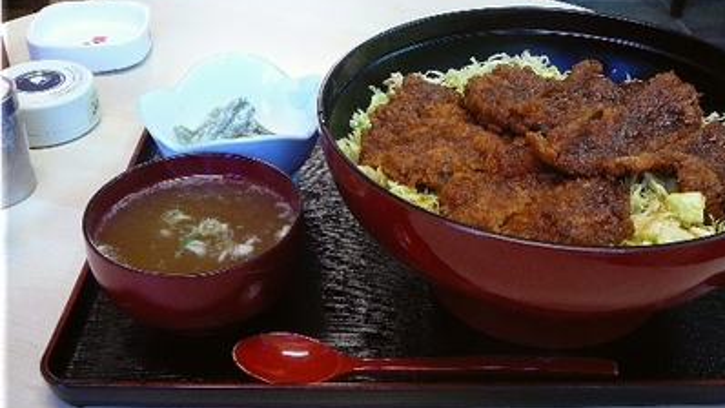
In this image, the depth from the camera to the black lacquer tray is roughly 64.2 cm.
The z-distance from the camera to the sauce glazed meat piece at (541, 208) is 62.8 cm.
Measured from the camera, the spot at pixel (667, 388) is 60.5 cm away.
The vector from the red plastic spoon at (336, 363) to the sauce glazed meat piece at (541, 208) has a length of 12.9 cm.
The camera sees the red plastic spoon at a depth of 61.1 cm.
